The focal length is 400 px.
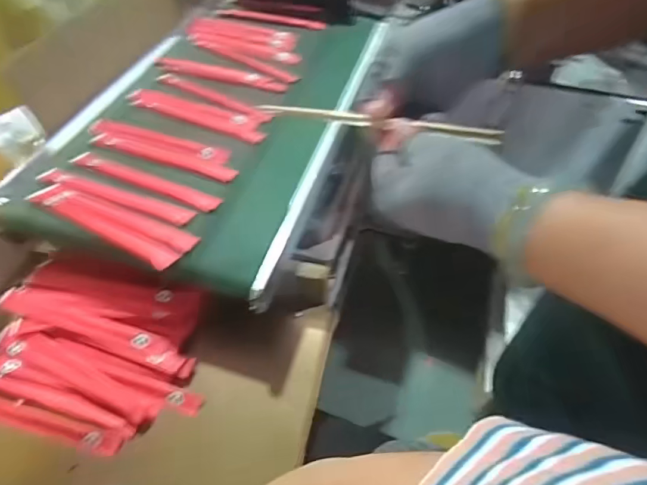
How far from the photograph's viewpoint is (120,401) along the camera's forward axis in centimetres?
48.5

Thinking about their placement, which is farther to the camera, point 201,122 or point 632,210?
point 201,122

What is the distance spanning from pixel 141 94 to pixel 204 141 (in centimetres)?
16.4

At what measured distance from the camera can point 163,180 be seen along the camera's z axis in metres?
0.565

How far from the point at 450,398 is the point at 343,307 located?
355 millimetres

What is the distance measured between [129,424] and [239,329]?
0.620ft

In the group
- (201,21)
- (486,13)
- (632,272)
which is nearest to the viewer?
(632,272)

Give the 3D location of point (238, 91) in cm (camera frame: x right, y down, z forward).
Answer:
(-14.6, -26.1, 68.7)

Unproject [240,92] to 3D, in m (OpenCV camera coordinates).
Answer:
(-0.143, -0.258, 0.686)

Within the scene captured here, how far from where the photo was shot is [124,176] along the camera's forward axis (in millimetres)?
568

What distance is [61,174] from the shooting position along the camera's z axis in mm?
567

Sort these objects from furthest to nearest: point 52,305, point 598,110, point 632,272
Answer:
point 598,110, point 52,305, point 632,272

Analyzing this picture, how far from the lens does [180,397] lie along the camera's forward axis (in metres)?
0.496

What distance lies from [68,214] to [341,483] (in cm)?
46.8

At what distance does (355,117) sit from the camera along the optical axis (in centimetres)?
31.4

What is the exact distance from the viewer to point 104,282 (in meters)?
0.561

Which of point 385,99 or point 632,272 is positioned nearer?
point 632,272

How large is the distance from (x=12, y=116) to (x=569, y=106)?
3.721 ft

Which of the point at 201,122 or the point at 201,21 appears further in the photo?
the point at 201,21

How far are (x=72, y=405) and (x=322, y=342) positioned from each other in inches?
12.48

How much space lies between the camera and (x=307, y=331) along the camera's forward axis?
556 mm

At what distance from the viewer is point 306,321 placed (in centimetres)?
57.2

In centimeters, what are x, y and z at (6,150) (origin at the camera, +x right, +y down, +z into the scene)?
(-69.1, -20.1, 86.7)
